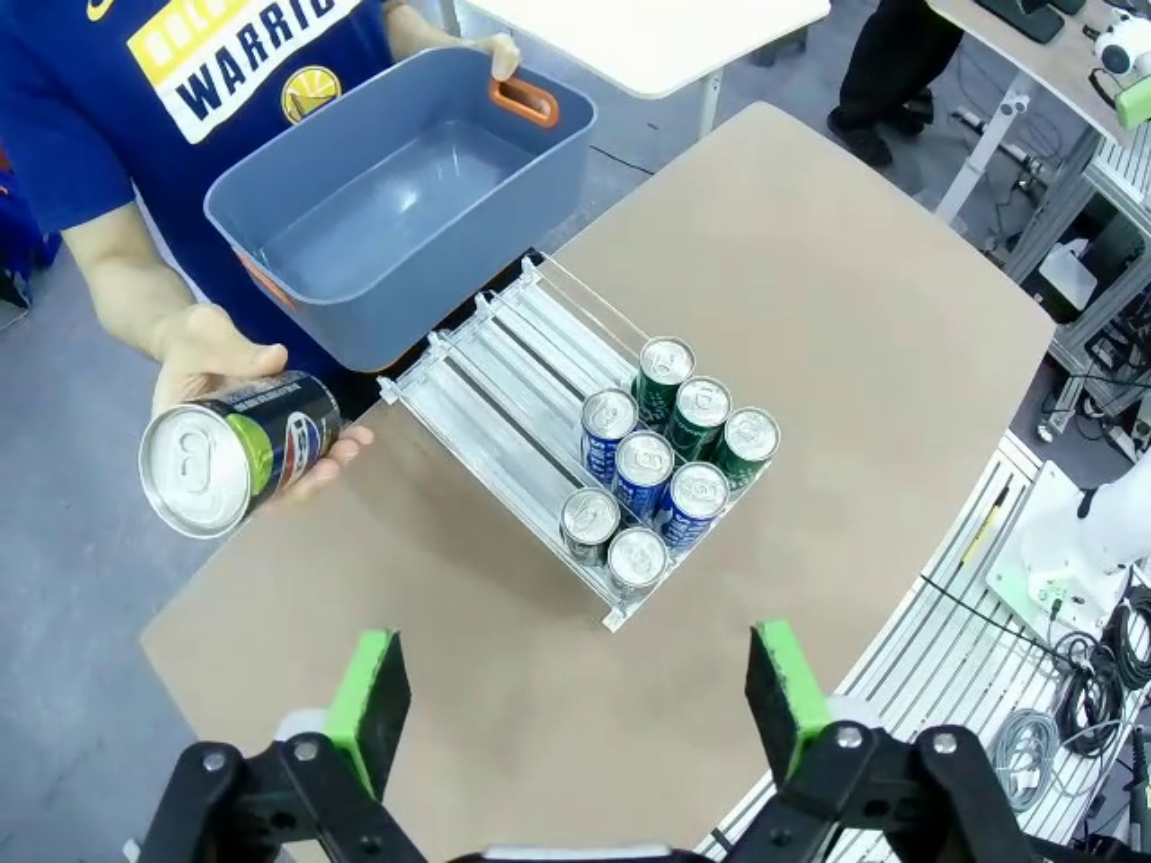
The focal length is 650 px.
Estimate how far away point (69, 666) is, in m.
1.403
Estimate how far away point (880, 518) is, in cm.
68.1
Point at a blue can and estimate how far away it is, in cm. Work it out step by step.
Location: (696, 493)
Opposite edges: (668, 488), (710, 522)
Apparent size = sqrt((710 - 668)**2 + (522 - 488)**2) = 54 px
Physical size ~ 4.6 cm
Distance from the camera = focal length * physical size / apparent size = 650 * 4.6 / 54 = 55.4 cm
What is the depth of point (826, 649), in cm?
63.0
